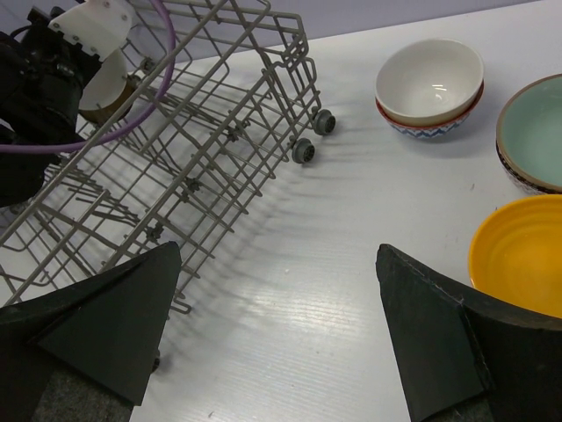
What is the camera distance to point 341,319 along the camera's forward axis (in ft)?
1.22

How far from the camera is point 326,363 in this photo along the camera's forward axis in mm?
355

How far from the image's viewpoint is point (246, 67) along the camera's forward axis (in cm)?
61.5

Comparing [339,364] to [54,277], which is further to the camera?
[54,277]

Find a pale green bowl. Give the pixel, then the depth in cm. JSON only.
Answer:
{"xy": [536, 132], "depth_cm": 33.7}

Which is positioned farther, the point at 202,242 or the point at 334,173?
the point at 334,173

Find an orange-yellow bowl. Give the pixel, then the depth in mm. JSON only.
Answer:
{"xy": [519, 256], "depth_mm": 299}

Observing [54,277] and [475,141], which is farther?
[54,277]

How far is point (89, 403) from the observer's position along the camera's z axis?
0.09 m

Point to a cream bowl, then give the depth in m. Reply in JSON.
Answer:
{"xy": [430, 79], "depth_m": 0.425}

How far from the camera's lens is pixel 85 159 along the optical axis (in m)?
0.64

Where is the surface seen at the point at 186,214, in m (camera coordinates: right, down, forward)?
(-0.142, 0.007, 0.485)

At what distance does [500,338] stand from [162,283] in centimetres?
11.0

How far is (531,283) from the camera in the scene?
0.30 m

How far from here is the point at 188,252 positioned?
46.4 cm

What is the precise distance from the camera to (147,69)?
0.72 m

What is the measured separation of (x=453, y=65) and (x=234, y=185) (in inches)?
12.26

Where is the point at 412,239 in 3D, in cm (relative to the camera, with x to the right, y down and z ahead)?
(13.8, 3.4, 38.2)

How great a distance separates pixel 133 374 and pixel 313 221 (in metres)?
0.34

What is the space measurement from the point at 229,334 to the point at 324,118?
0.993 ft
